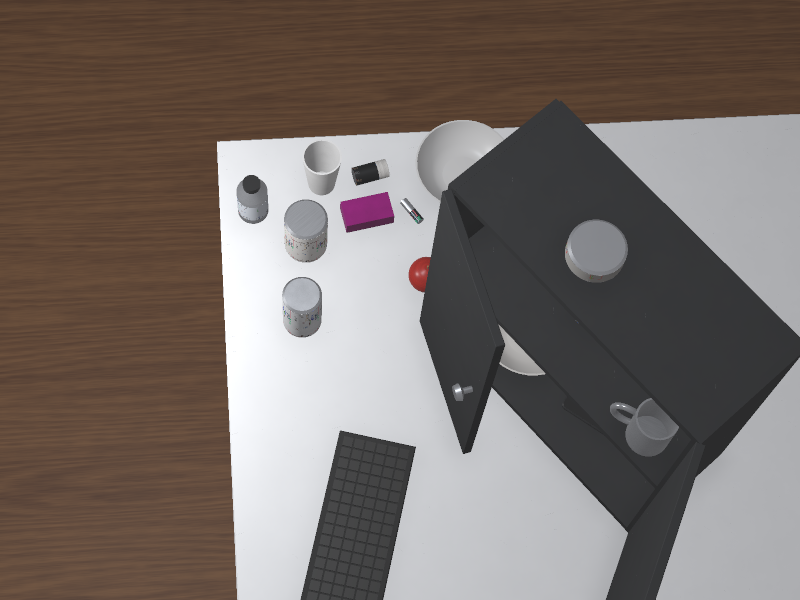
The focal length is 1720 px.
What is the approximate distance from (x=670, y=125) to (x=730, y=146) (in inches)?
4.50

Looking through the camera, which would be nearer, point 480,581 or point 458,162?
point 480,581

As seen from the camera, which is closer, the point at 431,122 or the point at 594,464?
the point at 594,464

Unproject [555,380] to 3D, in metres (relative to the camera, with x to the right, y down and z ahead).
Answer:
(0.239, 0.124, 2.640)

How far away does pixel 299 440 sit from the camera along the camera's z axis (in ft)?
9.411

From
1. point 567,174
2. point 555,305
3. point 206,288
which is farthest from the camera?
point 206,288

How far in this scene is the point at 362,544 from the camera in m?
2.793

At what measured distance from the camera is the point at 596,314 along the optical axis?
2.399 metres

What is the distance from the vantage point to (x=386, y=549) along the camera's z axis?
9.160 feet

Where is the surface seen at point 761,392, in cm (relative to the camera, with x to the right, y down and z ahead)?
(50.9, 13.0, 242.1)

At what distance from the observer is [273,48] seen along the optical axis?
4103 mm

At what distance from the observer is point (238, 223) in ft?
9.858

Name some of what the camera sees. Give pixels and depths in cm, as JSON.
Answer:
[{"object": "can", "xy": [305, 230], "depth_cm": 288.7}, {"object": "cup", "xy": [321, 165], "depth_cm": 302.6}]

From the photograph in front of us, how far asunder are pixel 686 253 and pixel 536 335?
1.050 ft

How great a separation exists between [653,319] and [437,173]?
0.756 meters

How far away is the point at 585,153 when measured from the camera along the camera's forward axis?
8.166ft

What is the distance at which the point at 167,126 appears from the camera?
401.4 cm

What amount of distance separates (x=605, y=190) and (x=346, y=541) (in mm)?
744
